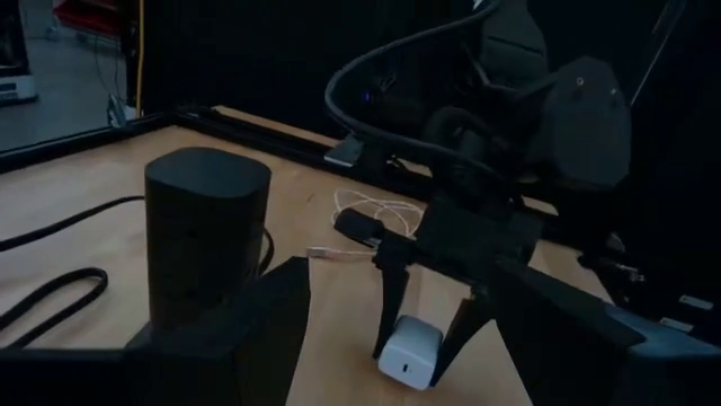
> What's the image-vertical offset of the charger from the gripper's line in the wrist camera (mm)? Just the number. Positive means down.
139
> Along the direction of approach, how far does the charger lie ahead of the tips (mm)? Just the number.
119
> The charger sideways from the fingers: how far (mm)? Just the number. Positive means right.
24
